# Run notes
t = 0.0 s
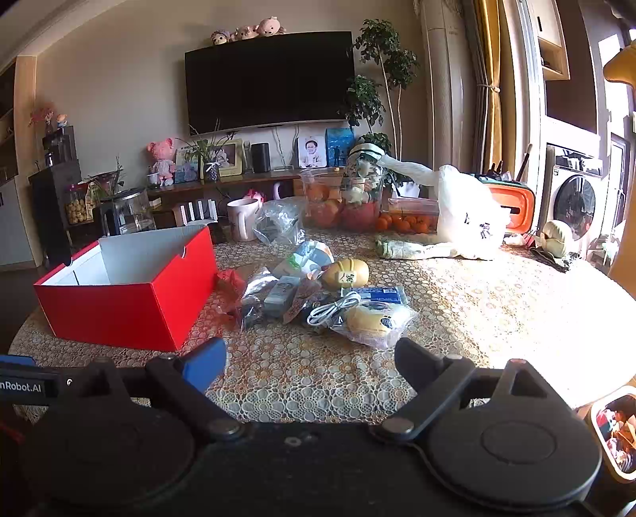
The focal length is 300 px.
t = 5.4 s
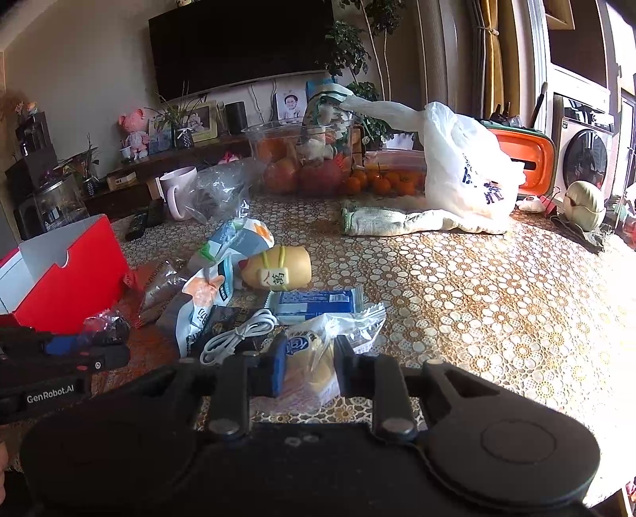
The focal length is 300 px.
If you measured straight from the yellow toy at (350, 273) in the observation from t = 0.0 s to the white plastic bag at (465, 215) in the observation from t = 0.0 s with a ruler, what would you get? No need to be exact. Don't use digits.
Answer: Three hundred seven millimetres
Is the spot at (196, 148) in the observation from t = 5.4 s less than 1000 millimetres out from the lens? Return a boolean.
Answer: False
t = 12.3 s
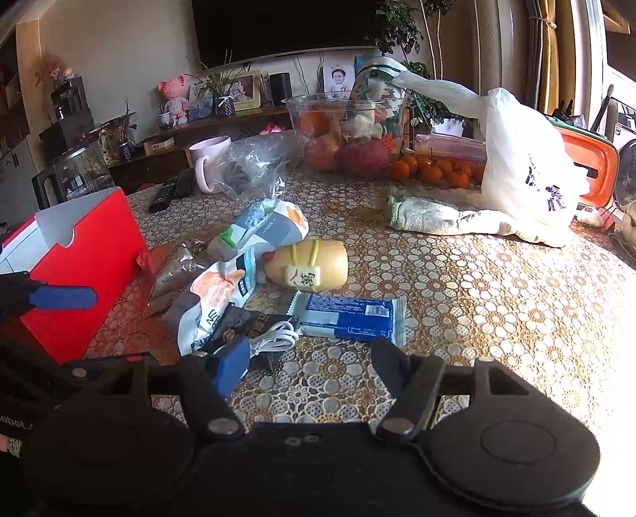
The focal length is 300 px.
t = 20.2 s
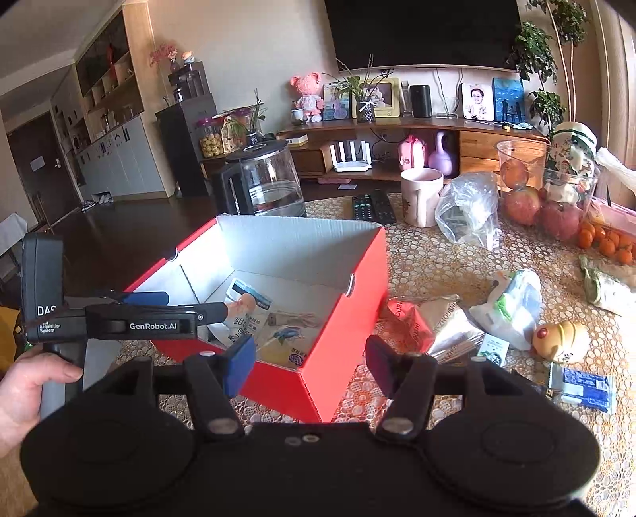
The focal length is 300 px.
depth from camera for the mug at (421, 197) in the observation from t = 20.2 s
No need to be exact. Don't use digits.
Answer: Four hundred sixty-seven millimetres
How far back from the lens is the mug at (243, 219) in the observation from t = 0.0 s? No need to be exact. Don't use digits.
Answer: Six hundred seventy-eight millimetres
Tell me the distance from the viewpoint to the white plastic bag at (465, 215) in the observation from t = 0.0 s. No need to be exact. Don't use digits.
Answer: Five hundred fifty-eight millimetres
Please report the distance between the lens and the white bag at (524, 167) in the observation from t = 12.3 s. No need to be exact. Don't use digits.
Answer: Two hundred eighty-seven millimetres
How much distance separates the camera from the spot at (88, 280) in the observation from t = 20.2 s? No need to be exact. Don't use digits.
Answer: One thousand eight hundred twenty-one millimetres
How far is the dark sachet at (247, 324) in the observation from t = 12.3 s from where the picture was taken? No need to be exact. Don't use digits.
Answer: Two hundred twenty millimetres
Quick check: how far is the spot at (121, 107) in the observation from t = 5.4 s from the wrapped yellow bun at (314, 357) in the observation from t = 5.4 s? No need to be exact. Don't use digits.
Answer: Two thousand three hundred eighty-eight millimetres
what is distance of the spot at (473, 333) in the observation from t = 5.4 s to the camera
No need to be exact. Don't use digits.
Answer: Two hundred forty-four millimetres
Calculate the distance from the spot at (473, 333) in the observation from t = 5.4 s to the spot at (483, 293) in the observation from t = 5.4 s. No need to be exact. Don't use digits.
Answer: Sixty-six millimetres
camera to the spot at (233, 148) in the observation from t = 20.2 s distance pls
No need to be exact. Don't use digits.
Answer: Two thousand two hundred forty-one millimetres
